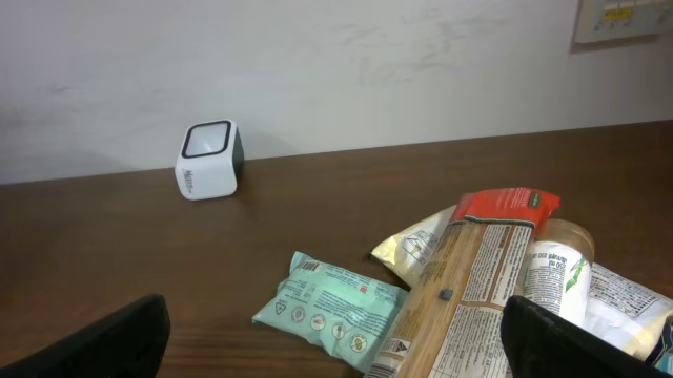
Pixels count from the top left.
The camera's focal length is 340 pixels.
- Would you say pixel x=332, y=64 sits under 31 centimeters away from the camera?
= no
- Of pixel x=47, y=91 and the teal packet located at x=335, y=306, which sits deeper in the scene?
= pixel x=47, y=91
- Tell me how far into the scene pixel x=227, y=102 sits, measured from the camera. I need it in centimeters. Number only.
= 61
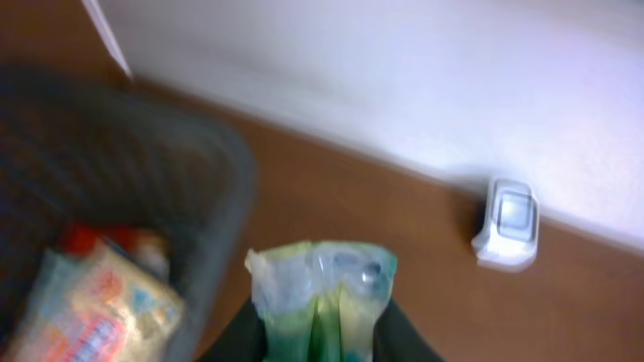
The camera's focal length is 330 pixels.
- Would you say the barcode scanner located at x=508, y=223 sits under 100 centimeters away from the camera?
= yes
- Of the basket located at x=152, y=162 and pixel x=131, y=111, which sits deeper in the scene?
= basket located at x=152, y=162
- Tell me how far into the scene pixel x=516, y=32 sits, measured from the camera. I need it in centimeters. Number only.
= 42
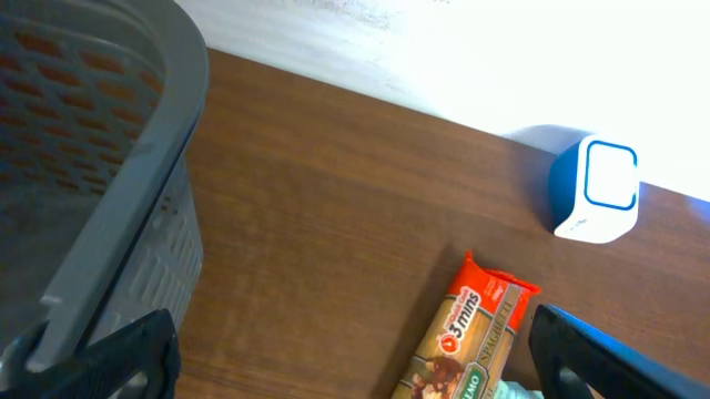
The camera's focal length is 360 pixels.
- Would you say pixel x=135, y=177 sits under 10 centimeters away from the camera?
= no
- Of pixel x=363, y=357 and pixel x=206, y=105, which sits deeper in the scene?
= pixel x=206, y=105
- Tell me how far into the scene pixel x=199, y=262 sits, measured from the camera. I need it in centimeters. Number only.
= 37
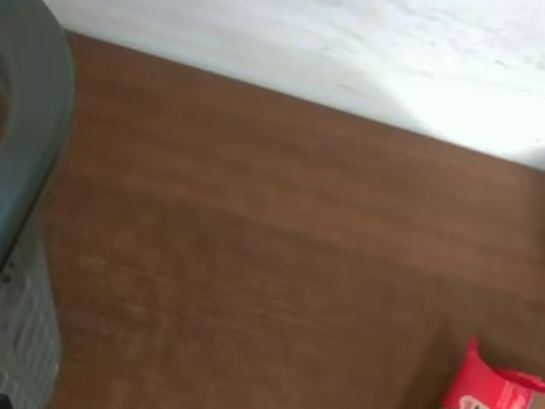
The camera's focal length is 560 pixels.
- Would you say pixel x=146, y=128 sits under 90 centimeters away from the camera?
= yes
- Of pixel x=360, y=12 and pixel x=202, y=408, which sits deeper in the scene?
= pixel x=360, y=12
- Tell me how far into the scene pixel x=396, y=176 sits, measured from the camera. I need it in centimeters. Number only.
= 54
